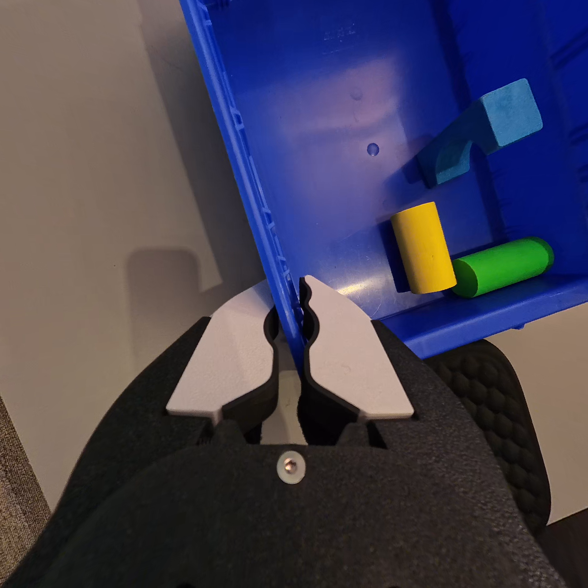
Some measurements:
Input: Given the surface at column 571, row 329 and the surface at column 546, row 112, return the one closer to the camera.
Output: The surface at column 546, row 112.
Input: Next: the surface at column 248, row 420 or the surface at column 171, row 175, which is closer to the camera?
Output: The surface at column 248, row 420.
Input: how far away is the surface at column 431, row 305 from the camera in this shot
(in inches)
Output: Approx. 7.8 inches.
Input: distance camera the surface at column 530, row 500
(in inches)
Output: Approx. 7.8 inches.
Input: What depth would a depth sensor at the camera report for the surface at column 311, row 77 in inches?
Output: Approx. 7.4 inches.
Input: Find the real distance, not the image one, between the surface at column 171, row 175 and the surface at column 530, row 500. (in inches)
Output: Approx. 14.9 inches.
